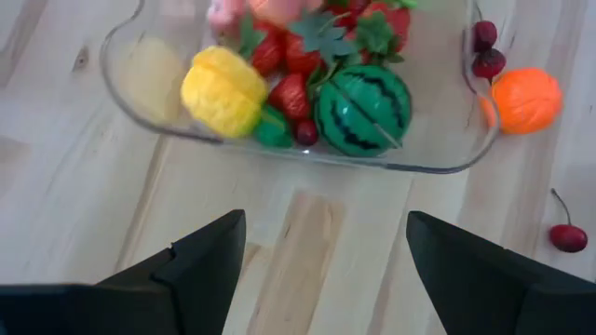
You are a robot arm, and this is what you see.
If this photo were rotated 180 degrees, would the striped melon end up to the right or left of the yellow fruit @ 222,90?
Left
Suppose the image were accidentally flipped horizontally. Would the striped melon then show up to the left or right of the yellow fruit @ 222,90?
Left
